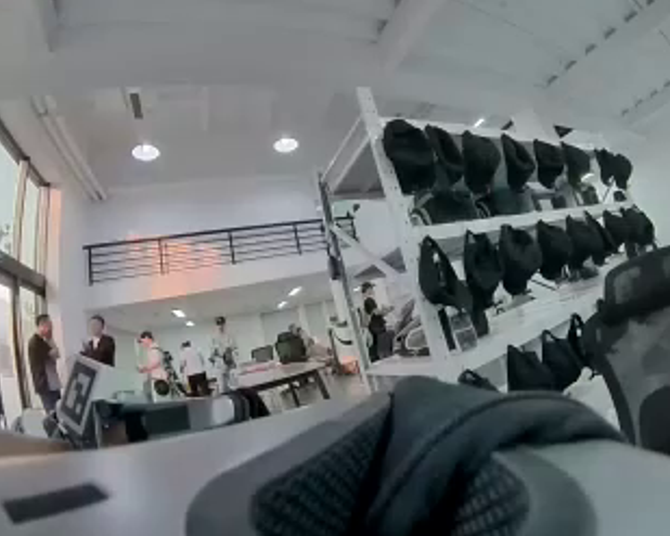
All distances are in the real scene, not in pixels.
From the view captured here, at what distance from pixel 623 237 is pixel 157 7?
2835 mm

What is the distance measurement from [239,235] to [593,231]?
6.55 m

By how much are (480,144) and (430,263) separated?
0.56 meters

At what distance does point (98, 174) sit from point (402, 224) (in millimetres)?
7221

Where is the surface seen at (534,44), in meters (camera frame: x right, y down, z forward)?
(1.572, -1.832, 1.982)

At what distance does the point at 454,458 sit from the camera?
0.269ft

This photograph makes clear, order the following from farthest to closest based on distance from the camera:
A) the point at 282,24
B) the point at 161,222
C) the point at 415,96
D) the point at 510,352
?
the point at 161,222
the point at 415,96
the point at 282,24
the point at 510,352

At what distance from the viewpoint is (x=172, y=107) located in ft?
14.98

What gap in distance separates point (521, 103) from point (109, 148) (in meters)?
6.52

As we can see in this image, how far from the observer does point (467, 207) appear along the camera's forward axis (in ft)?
4.30

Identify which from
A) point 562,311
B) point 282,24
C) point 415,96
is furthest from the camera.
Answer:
point 415,96

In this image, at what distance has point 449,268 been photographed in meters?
0.98

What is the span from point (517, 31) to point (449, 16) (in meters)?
0.64

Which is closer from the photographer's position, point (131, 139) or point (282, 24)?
point (282, 24)

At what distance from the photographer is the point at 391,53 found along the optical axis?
1.80 m

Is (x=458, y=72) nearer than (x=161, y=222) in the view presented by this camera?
Yes

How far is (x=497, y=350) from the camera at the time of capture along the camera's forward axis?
0.98m

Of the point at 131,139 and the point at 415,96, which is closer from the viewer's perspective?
the point at 415,96

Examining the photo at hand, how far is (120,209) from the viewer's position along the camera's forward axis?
21.219 feet

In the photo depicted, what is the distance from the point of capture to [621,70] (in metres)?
2.30

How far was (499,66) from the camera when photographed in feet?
7.39

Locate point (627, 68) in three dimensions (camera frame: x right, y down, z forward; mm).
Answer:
(3081, -2140, 2249)

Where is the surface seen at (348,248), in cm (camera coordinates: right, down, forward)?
(6.0, -9.2, 155.5)
